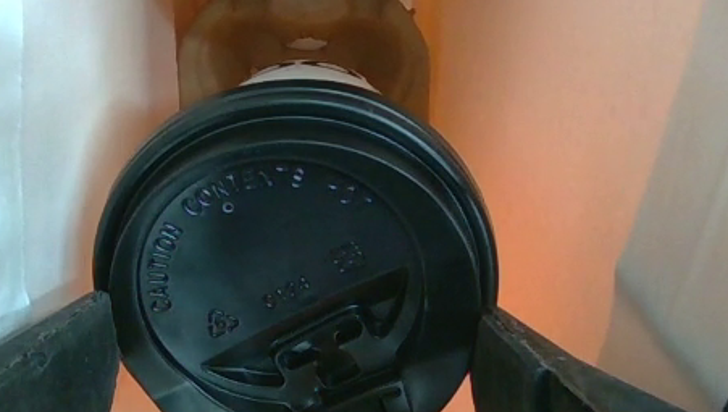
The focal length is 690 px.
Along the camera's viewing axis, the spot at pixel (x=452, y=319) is 14 cm out.
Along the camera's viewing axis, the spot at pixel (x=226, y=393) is 14 cm out.
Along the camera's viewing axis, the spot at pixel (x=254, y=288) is 13 cm out.
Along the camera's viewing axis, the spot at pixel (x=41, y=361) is 10 cm out.
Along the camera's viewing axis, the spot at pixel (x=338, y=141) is 12 cm out.
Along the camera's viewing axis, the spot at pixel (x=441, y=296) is 13 cm out.
